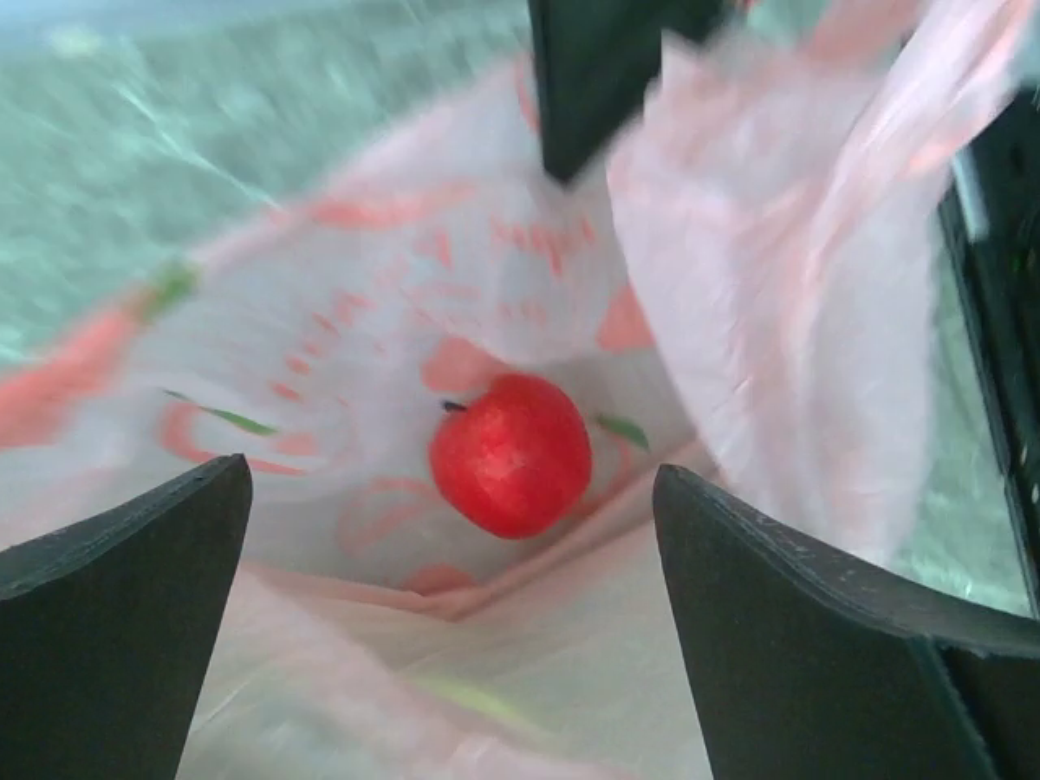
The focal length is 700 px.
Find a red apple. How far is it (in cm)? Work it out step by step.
Pixel: (512, 442)
Edges: (442, 496), (584, 420)
Size in the image = √((584 − 442)² + (496 − 420)²) = 161 px
Real size ≈ 8.1 cm
Distance from the camera = focal length × real size ÷ size in the image = 700 × 8.1 ÷ 161 = 35.2 cm
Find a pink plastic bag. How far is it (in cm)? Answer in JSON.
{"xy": [444, 275], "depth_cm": 40.8}
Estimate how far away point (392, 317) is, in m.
0.407
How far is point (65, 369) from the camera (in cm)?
43.3
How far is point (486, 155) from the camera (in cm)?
42.0
